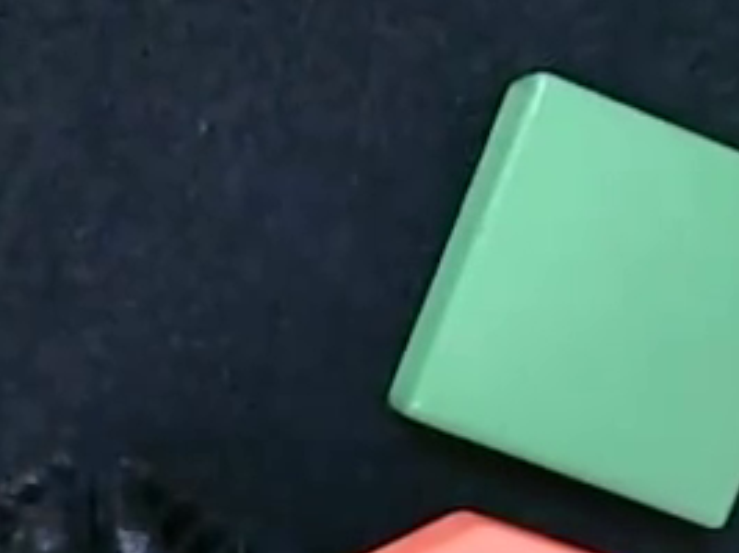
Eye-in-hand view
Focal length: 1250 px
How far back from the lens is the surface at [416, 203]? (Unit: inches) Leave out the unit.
5.2
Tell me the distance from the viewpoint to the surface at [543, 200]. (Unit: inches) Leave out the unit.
5.0
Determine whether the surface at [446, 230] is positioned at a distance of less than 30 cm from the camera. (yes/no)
yes
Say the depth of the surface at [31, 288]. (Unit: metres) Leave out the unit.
0.123
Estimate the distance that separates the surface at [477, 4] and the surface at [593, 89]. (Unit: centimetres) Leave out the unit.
1.5
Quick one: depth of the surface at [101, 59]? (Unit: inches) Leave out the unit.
4.9
